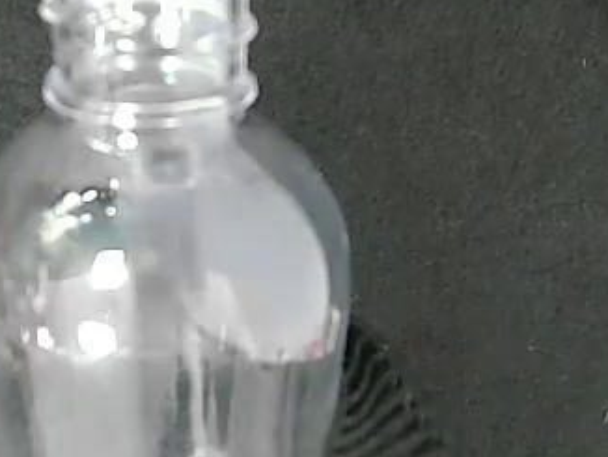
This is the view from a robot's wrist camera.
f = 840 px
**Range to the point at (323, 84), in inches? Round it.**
8

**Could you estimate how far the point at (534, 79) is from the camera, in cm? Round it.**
20

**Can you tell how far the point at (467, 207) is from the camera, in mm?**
207

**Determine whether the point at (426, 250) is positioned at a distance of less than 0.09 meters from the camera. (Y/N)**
N

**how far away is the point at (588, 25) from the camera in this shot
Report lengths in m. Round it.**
0.20

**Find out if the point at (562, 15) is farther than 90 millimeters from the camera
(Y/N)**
Y

